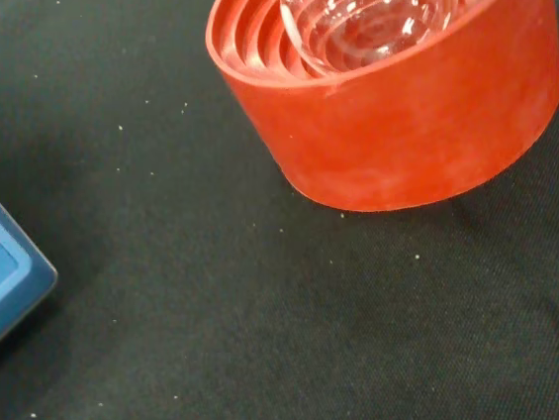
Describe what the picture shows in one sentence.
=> A red ringed holder with a clear, rounded glass piece in it sits on black fabric dotted with white specks, and the corner of a blue object shows at the left edge.
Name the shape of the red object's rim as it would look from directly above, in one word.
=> Circular
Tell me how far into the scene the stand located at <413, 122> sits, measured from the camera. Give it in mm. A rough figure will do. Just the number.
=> 146
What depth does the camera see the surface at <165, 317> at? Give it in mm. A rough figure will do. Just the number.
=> 184
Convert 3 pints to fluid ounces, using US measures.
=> 48 fluid ounces
